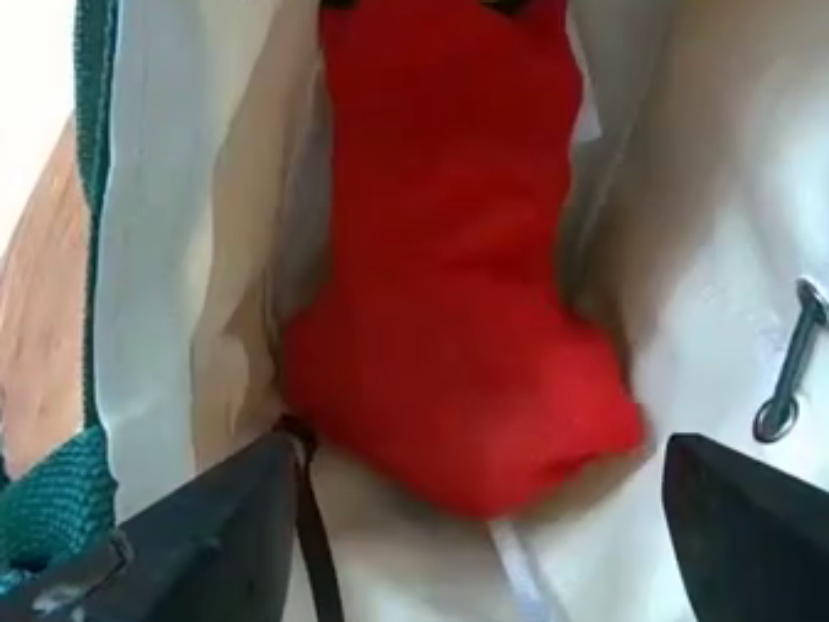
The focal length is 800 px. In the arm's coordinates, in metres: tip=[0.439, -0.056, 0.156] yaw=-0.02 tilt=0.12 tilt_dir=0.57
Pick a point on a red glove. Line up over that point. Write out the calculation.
Red glove: at (453, 379)
Going straight down, the gripper lands at: (415, 323)
Error right in the image ≈ 0.009 m
Error up in the image ≈ -0.013 m
Image right, in the arm's axes = (cos(yaw), sin(yaw)) = (cos(-0.02), sin(-0.02)) = (1.000, -0.020)
Image up, in the arm's axes = (-sin(yaw), cos(yaw)) = (0.020, 1.000)
Move = error right × image right + error up × image up = 0.009 × (1.000, -0.020) + (-0.013) × (0.020, 1.000) = (0.009, -0.013) m
Goal = tip + move = (0.439, -0.056) + (0.009, -0.013) = (0.448, -0.069) m
Length of the move = √(0.009² + (-0.013)²) = 0.016 m
Lined up to begin with (within 0.02 m)? 0.016 < 0.02, so yes
